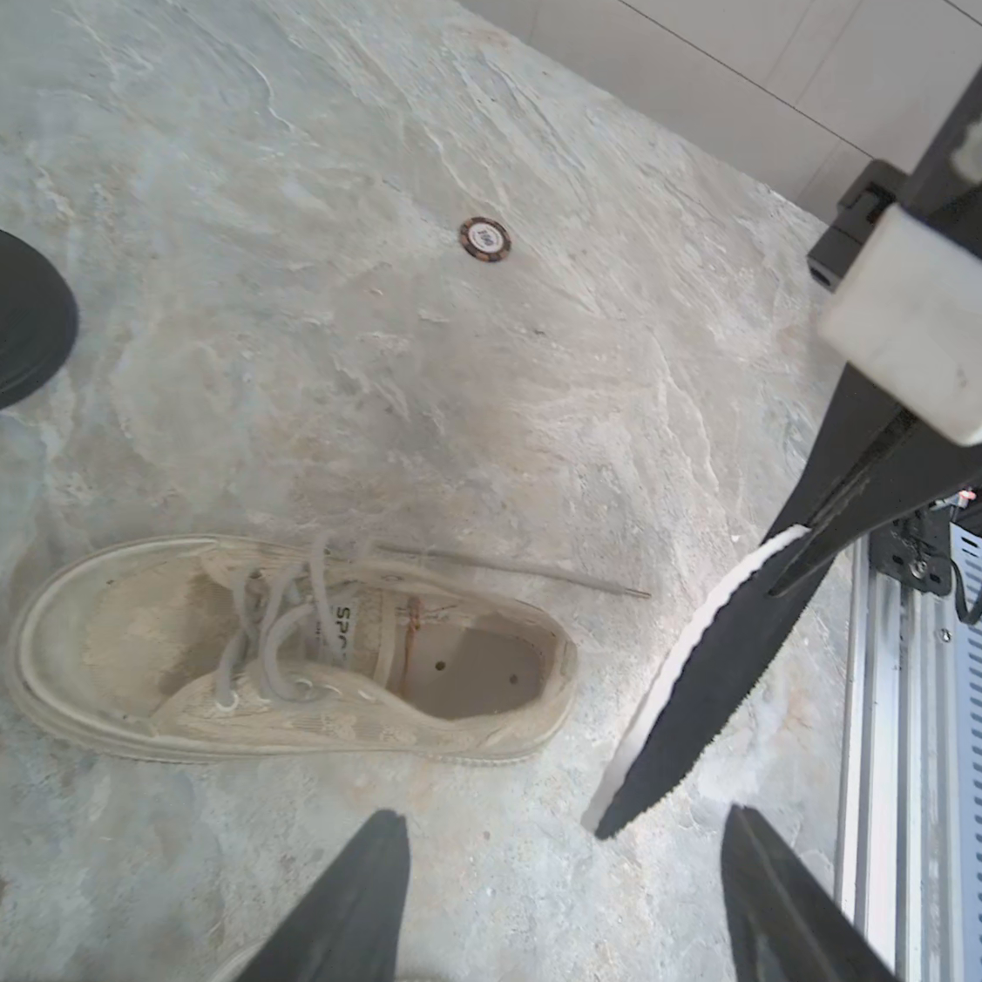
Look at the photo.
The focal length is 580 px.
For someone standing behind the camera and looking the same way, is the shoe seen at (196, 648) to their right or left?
Left.
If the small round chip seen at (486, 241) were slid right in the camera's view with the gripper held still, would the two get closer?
Yes.
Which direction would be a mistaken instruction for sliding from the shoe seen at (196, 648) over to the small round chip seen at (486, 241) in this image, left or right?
Left.
